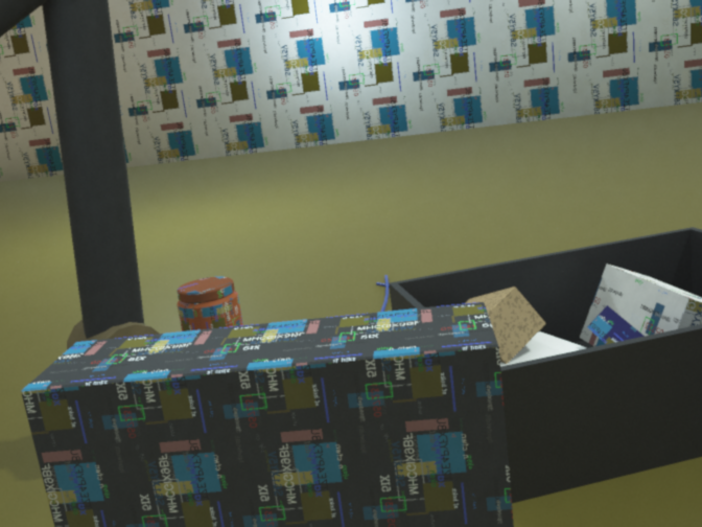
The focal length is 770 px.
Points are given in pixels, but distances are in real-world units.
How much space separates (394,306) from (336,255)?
0.686 metres

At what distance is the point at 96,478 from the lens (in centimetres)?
33.0

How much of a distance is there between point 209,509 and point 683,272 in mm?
812

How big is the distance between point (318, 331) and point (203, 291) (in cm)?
68.8

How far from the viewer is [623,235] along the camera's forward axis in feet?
4.739

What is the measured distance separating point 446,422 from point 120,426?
0.135 meters

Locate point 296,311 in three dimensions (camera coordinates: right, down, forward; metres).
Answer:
(-0.088, 0.077, 1.246)

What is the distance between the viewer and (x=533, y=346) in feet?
2.562

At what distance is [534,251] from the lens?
4.645ft

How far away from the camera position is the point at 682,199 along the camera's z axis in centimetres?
167.9

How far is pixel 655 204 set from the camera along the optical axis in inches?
65.48

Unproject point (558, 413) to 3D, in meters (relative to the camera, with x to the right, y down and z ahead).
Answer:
(0.172, 0.124, 0.640)

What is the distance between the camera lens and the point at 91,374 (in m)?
0.328

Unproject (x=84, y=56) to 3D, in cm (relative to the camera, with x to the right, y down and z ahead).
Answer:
(-25.5, -19.7, 73.9)

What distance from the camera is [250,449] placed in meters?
0.322

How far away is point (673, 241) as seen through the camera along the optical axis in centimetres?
96.4

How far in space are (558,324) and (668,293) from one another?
18.6 centimetres

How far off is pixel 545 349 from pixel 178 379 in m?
0.526
